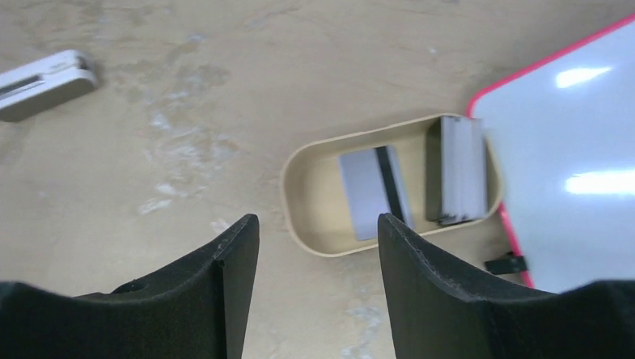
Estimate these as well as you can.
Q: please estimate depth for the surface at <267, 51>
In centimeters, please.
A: About 38.1 centimeters.
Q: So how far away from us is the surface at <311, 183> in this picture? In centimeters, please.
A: Depth: 35.0 centimeters.
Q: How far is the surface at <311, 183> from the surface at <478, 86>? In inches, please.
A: That's roughly 8.0 inches.
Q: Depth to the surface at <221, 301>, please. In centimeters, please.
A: 9.2 centimeters from the camera.
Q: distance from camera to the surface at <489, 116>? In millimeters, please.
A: The surface at <489, 116> sits about 330 millimeters away.
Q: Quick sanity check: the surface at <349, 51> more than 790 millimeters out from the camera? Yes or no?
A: no
